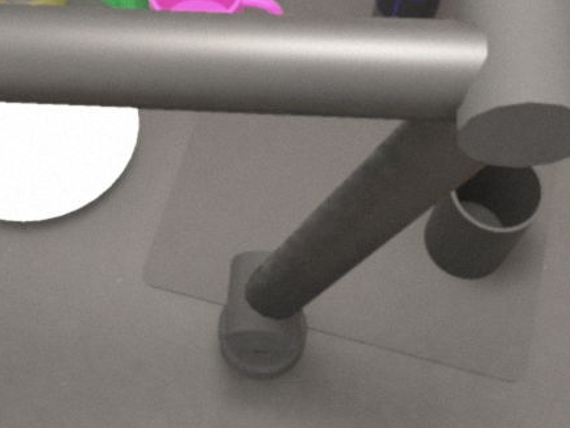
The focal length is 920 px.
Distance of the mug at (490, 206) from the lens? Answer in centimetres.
80.5 cm

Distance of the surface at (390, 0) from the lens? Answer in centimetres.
82.0 cm

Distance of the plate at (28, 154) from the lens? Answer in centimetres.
81.6 cm

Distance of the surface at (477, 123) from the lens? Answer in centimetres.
35.2 cm

